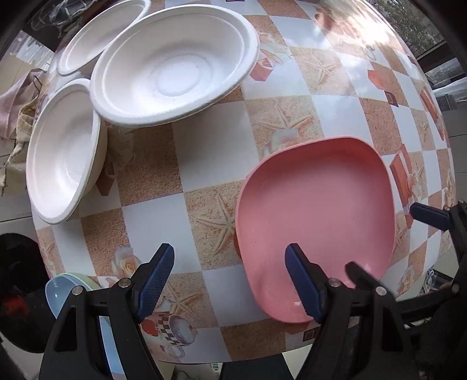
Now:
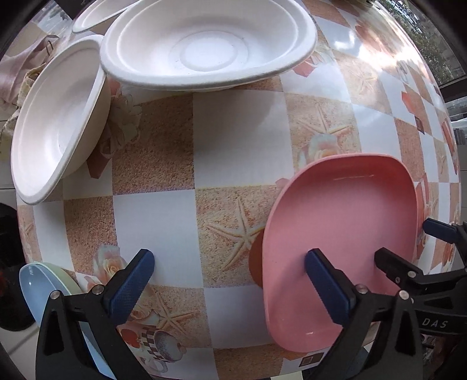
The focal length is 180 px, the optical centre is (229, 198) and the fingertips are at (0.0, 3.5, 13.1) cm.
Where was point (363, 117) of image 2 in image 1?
[324, 105]
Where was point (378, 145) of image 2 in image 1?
[343, 127]
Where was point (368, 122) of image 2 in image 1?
[329, 108]
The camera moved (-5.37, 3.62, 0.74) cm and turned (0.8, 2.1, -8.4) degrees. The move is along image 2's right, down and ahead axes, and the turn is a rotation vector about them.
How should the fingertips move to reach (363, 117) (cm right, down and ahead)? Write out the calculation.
Match in image 1: (324, 105)
Lens distortion: too large to triangulate
Depth by eye ≈ 13.6 cm
Right of the camera ≈ 14.3 cm
Down from the camera ≈ -8.6 cm
From the fingertips = (right, down, depth) - fingertips = (14.3, -8.6, 13.6) - (0.0, 3.5, 13.1) = (14.3, -12.1, 0.5) cm
Between the fingers? no
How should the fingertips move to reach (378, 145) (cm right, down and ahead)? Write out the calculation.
Match in image 1: (343, 127)
Lens distortion: too large to triangulate
Depth by eye ≈ 13.7 cm
Right of the camera ≈ 16.2 cm
Down from the camera ≈ -5.8 cm
From the fingertips = (right, down, depth) - fingertips = (16.2, -5.8, 13.7) - (0.0, 3.5, 13.1) = (16.2, -9.3, 0.6) cm
Between the fingers? no
